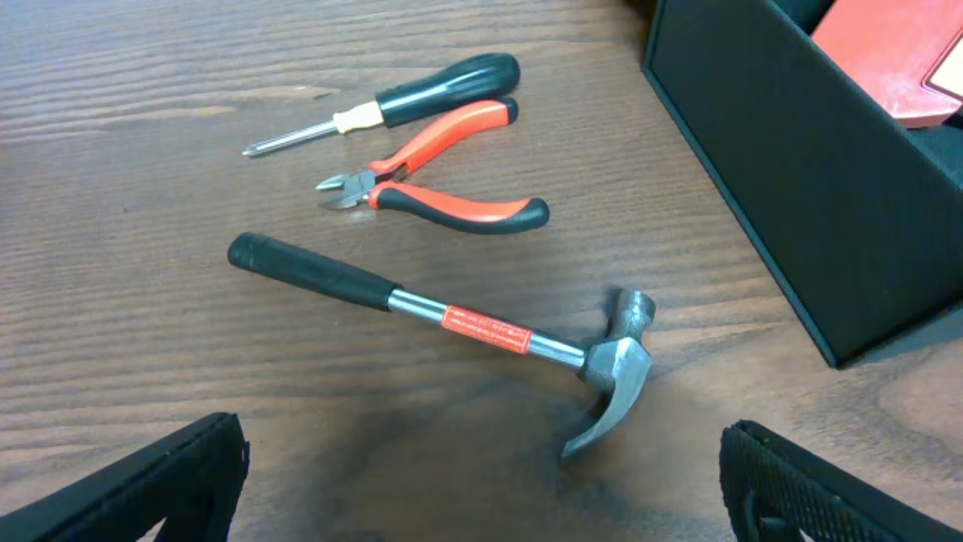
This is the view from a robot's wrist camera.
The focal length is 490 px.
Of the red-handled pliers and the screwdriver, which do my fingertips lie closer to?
the red-handled pliers
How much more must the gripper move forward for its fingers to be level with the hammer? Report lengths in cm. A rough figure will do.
It's 7 centimetres.
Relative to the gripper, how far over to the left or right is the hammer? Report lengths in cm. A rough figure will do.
My estimate is 4 centimetres to the right.
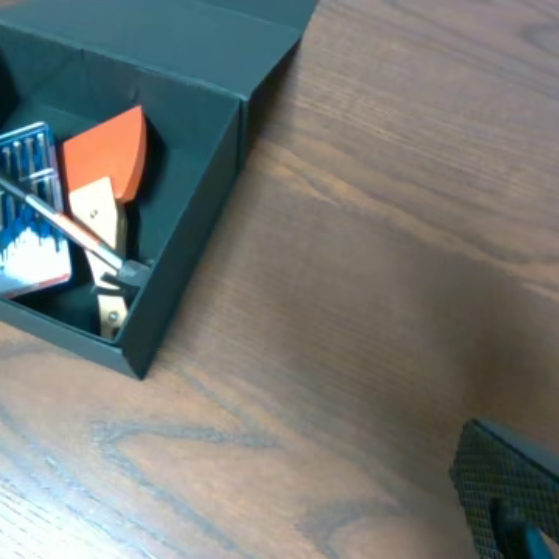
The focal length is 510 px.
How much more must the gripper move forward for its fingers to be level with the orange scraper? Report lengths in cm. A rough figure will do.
It's 29 centimetres.
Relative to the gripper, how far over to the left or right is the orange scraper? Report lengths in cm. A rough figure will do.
My estimate is 8 centimetres to the left.
